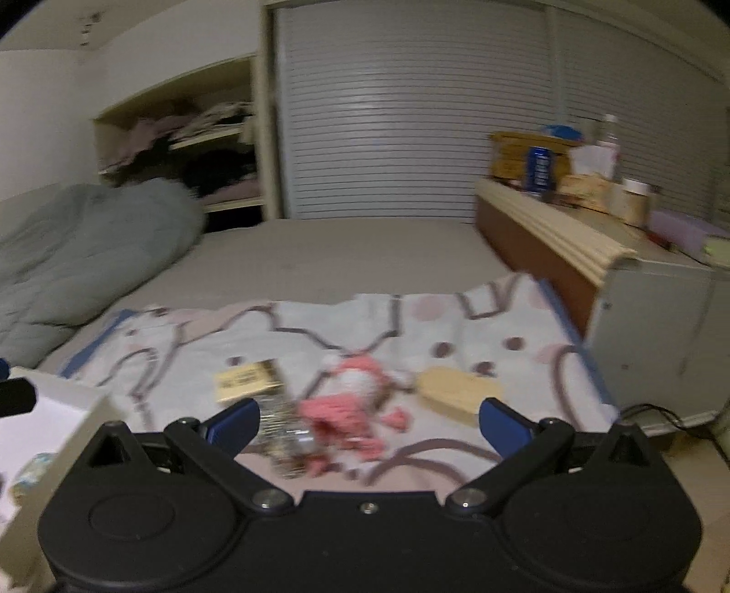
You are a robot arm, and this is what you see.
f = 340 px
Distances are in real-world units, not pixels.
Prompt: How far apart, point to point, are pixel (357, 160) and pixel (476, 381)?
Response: 0.883 meters

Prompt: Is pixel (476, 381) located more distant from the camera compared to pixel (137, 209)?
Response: nope

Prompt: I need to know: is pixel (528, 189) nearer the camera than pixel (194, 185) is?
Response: yep

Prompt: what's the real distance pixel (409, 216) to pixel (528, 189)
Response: 0.453 meters

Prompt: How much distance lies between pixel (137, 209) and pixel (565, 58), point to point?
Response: 1.436 meters

